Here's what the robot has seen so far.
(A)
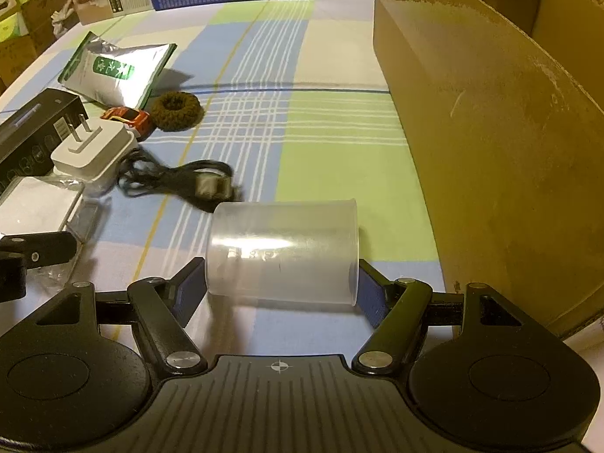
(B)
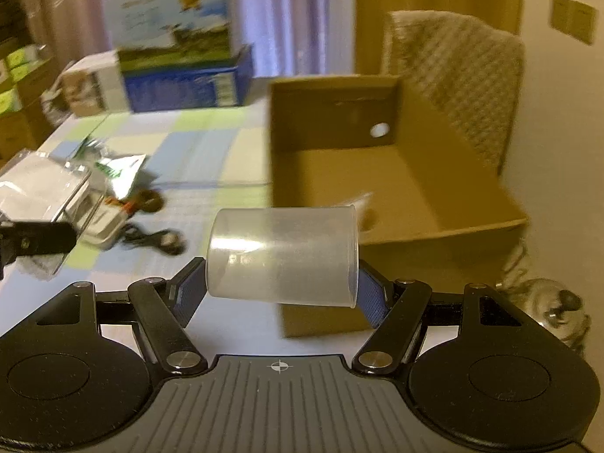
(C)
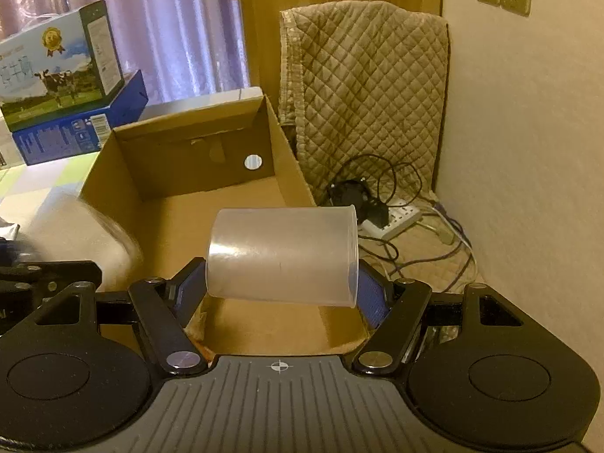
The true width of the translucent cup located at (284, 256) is 4.1 cm.
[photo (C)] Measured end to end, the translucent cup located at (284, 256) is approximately 6.2 cm.
